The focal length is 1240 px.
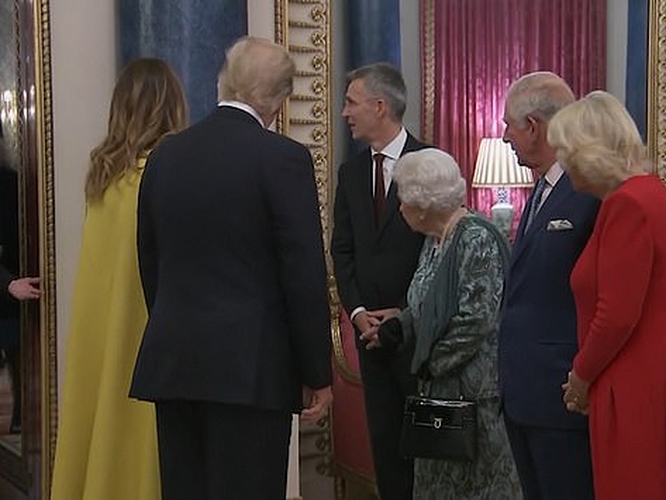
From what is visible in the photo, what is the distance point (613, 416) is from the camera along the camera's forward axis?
2864 millimetres

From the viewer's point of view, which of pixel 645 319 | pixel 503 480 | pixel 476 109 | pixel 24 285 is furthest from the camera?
pixel 476 109

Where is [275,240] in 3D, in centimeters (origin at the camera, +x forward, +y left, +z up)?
(301, 14, 2)

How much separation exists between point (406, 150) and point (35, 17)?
140 centimetres

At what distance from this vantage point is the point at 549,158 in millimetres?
3193

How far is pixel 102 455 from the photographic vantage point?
3718 mm

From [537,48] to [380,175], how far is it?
3.23 m

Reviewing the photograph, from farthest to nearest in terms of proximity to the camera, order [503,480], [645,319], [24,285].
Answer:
[24,285] > [503,480] > [645,319]

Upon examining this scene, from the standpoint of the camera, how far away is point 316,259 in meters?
2.99

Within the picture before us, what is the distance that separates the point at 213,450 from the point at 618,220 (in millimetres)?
1126

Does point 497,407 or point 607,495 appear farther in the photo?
point 497,407

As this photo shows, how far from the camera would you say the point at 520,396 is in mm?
3063

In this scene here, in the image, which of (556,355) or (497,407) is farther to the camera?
(497,407)

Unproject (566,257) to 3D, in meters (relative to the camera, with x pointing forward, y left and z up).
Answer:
(2.99, -0.56, -0.02)

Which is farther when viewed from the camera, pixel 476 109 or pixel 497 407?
pixel 476 109

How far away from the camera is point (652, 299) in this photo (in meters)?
2.83

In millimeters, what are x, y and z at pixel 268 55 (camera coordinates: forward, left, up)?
(3098, 162, 486)

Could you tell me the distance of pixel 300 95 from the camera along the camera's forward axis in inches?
226

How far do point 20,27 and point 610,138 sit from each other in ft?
8.35

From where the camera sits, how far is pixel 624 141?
2880 millimetres

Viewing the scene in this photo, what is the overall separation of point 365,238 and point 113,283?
0.90 metres

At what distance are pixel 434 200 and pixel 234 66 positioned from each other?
86 centimetres

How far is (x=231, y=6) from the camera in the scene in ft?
14.6
